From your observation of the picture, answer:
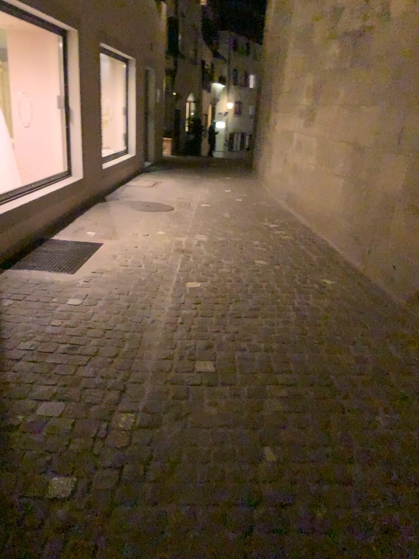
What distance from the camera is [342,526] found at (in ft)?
5.15

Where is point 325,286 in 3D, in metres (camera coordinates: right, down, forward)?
(0.92, 0.10, 3.67)

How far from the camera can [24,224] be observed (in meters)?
4.22

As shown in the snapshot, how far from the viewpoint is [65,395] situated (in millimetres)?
2211

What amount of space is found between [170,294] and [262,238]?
1.80m

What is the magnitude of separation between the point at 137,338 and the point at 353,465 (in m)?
1.42

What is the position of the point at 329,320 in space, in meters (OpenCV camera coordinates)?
(0.80, 0.32, 3.07)

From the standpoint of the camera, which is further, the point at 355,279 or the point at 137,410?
the point at 355,279

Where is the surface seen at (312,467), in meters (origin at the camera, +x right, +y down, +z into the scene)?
(0.41, 0.77, 1.83)

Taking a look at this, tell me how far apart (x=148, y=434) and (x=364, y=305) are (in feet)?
6.41

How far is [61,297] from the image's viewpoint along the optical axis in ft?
10.8

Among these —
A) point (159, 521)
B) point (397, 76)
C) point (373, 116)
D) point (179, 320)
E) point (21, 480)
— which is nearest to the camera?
point (159, 521)

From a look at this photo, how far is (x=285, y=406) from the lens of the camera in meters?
2.20

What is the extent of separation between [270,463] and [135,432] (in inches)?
23.3

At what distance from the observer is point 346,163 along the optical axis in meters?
4.60

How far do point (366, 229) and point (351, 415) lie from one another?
2.32 meters

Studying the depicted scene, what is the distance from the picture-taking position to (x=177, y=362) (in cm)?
255

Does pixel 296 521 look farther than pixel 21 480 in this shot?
No

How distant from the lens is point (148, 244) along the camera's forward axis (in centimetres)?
456

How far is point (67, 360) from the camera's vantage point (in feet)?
8.20

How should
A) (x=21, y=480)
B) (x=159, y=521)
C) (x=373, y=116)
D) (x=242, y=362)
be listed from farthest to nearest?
1. (x=373, y=116)
2. (x=242, y=362)
3. (x=21, y=480)
4. (x=159, y=521)

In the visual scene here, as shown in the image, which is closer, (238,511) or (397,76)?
(238,511)

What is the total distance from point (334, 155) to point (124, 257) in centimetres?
249
